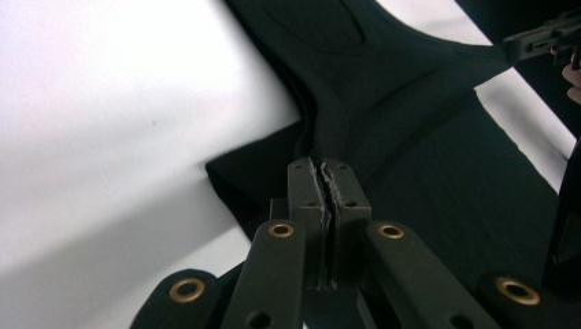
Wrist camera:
Query: camera to the surface at (x=284, y=247) distance pls
(A) 3.1 cm (B) 14.0 cm (C) 6.6 cm
Result: C
Query: camera to the surface at (x=424, y=292) distance pls
(A) 3.6 cm (B) 5.3 cm
Result: B
Query: camera to the surface at (x=452, y=185) distance pls
(A) 26.4 cm (B) 42.9 cm (C) 10.0 cm (D) 16.2 cm
Result: A
Query: camera to the surface at (x=521, y=204) distance pls
(A) 66.9 cm (B) 30.7 cm (C) 14.1 cm
Result: B
